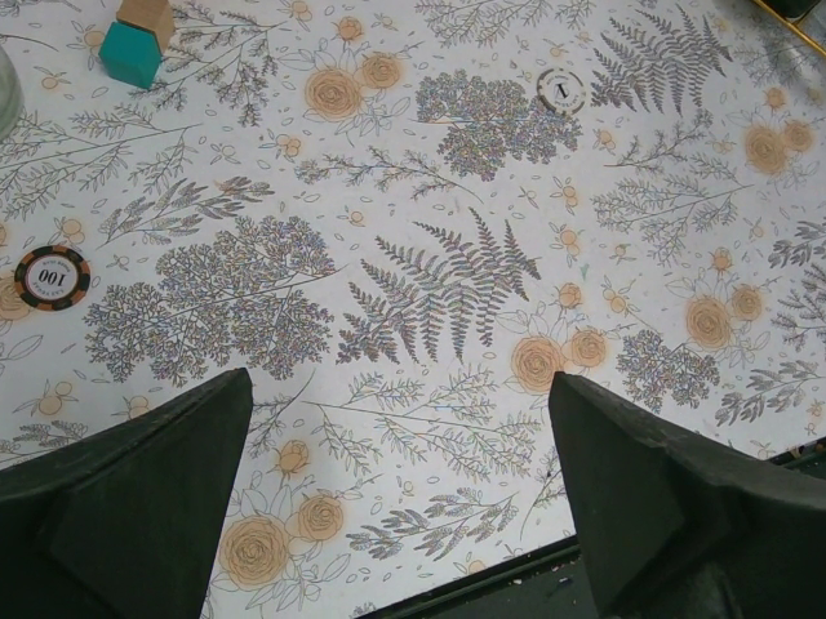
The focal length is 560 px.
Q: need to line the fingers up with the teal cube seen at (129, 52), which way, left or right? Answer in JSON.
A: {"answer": "left"}
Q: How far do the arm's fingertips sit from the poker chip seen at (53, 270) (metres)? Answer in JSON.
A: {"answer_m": 0.273}
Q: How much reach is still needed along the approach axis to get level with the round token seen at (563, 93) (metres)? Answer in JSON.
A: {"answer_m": 0.327}
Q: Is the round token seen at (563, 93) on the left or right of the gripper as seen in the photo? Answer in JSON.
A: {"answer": "right"}
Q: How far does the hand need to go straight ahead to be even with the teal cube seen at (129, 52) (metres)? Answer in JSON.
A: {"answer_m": 0.259}
